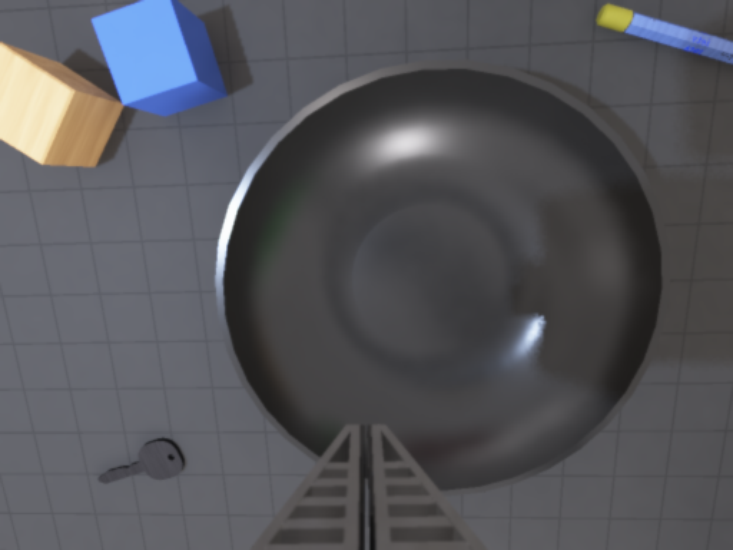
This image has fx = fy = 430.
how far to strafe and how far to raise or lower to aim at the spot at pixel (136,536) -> Left 13.5 cm and down 13.8 cm.
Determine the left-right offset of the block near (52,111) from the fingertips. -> Left 12.3 cm.
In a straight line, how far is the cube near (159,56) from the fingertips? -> 16.1 cm.
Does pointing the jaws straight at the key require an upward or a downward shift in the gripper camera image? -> Down.
